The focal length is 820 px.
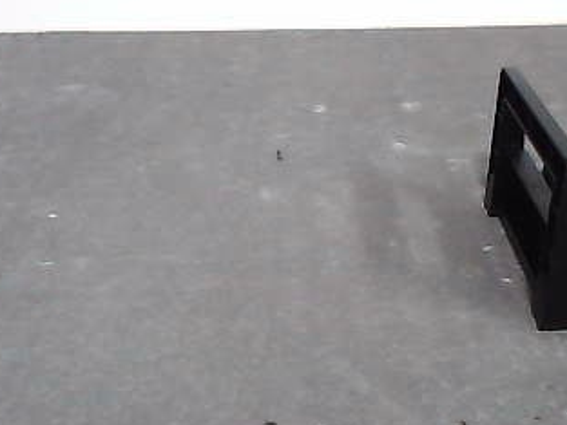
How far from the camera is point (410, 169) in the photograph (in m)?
0.501

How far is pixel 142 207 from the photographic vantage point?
46.3cm

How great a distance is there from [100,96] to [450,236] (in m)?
0.307

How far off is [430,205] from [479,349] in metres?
0.134

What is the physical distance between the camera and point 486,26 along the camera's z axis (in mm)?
773

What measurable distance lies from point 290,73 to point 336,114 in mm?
97

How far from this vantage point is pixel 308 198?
0.471 metres

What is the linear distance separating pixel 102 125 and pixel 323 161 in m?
0.159

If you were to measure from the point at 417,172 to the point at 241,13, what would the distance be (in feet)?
1.115

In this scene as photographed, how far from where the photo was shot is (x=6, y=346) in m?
0.351

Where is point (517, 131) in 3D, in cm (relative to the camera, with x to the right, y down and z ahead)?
(11.8, -4.1, 41.5)

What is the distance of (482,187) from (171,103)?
242mm

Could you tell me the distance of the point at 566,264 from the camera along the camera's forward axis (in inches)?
13.40

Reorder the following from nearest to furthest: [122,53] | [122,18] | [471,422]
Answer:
[471,422] < [122,53] < [122,18]

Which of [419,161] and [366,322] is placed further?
[419,161]

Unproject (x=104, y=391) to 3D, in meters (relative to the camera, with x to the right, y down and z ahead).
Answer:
(-0.070, 0.071, 0.323)

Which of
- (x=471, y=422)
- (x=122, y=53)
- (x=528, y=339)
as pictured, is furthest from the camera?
(x=122, y=53)

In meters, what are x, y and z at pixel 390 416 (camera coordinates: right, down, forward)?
(0.040, 0.078, 0.305)

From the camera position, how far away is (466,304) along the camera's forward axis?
14.61 inches

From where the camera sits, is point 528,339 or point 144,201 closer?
point 528,339

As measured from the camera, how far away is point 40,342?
353 mm

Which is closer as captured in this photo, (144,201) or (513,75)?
(513,75)

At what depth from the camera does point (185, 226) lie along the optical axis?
1.452ft
